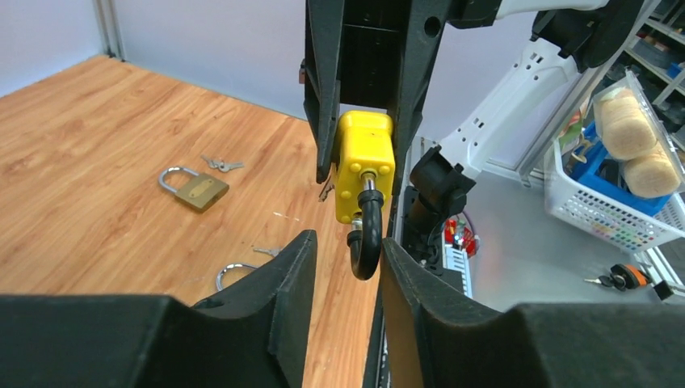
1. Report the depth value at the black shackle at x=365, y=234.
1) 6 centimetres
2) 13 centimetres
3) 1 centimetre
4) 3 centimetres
2) 13 centimetres
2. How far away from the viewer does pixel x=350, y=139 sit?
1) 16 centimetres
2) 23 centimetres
1) 16 centimetres
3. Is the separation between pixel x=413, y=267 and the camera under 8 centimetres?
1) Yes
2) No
2) No
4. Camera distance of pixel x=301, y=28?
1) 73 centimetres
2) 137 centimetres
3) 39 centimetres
1) 73 centimetres
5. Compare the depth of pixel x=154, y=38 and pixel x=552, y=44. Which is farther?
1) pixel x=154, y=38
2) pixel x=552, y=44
1) pixel x=154, y=38
